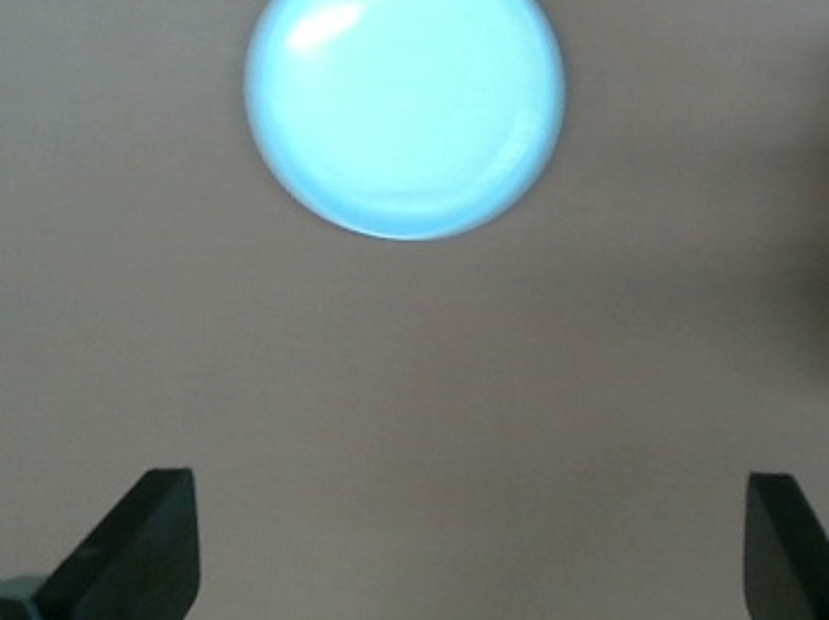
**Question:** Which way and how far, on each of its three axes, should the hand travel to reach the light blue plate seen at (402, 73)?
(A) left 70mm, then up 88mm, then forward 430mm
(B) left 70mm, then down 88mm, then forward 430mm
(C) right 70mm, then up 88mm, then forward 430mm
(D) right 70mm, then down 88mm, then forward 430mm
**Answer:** A

